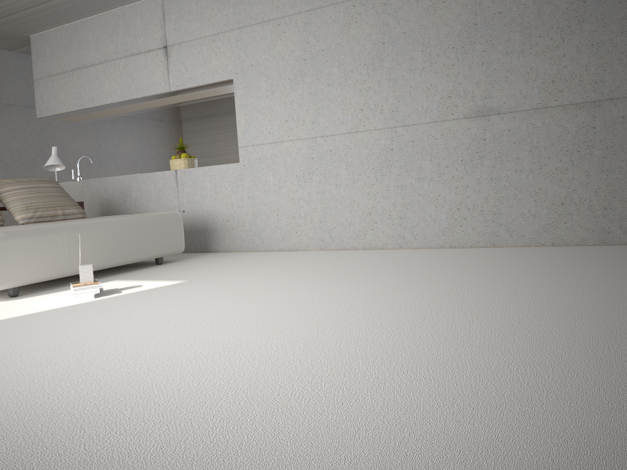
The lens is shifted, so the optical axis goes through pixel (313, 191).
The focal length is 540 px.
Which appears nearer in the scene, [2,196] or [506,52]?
[506,52]

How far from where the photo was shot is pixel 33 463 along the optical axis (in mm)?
1387

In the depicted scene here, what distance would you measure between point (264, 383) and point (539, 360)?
94 centimetres

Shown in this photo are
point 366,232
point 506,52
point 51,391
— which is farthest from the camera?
point 366,232

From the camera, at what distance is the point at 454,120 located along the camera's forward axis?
4.98 m

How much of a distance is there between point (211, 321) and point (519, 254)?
8.62 feet

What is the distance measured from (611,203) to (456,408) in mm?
3575

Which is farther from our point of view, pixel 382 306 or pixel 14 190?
pixel 14 190

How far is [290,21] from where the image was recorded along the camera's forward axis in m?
5.74

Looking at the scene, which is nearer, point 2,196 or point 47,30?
point 2,196

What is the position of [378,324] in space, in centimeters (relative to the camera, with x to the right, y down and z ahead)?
(30, 61, 249)

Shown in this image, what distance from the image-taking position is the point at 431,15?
5.04 metres

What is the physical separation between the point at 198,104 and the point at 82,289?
8180 mm

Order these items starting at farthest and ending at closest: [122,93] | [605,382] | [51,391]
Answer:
[122,93] > [51,391] > [605,382]

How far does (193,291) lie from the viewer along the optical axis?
377 centimetres

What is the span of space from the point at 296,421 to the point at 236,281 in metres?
2.62

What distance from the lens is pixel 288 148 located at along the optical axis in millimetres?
5815

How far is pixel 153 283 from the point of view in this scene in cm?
431

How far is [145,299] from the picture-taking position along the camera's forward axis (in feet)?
11.8

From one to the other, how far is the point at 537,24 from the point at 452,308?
3033 mm

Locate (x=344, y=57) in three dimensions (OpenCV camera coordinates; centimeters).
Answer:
(31, -136, 547)

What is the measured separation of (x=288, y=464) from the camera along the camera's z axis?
4.21 feet

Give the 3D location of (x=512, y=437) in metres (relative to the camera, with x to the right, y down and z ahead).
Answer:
(0.49, 0.60, 1.33)
